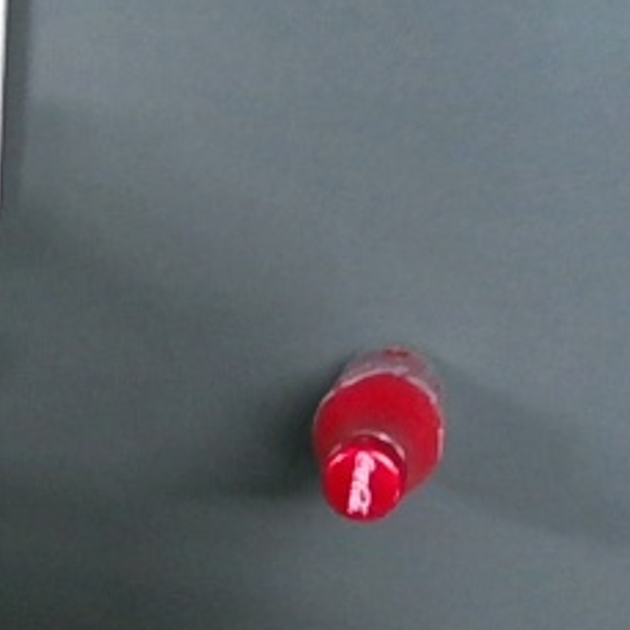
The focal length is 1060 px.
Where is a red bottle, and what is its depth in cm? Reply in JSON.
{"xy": [375, 427], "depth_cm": 37.6}
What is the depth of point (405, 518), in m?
0.547
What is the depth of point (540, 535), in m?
0.538
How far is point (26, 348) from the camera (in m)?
0.558
